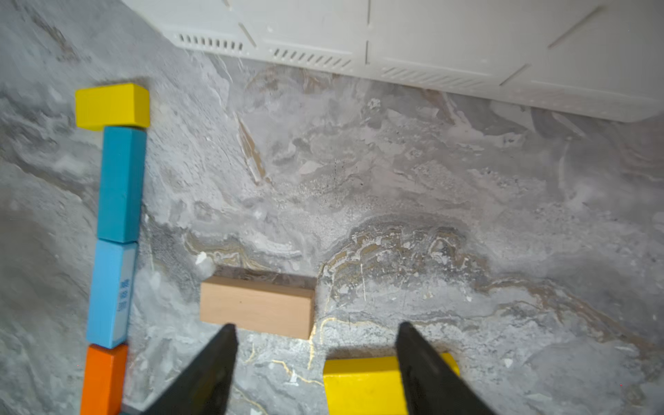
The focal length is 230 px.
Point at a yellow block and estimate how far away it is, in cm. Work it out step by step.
Location: (116, 104)
Endpoints: (75, 109), (149, 104)
Span in pixels = sqrt((149 - 75)^2 + (109 - 104)^2) = 74 px
True span ≈ 6.8 cm
Distance = focal length * true span / span in pixels = 230 * 6.8 / 74 = 21.1 cm
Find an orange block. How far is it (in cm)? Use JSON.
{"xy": [104, 362], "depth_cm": 20.6}
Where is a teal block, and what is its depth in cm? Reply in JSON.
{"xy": [123, 156], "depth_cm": 19.7}
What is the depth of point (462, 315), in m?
0.163
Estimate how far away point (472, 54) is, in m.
0.120
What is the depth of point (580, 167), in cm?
14.8
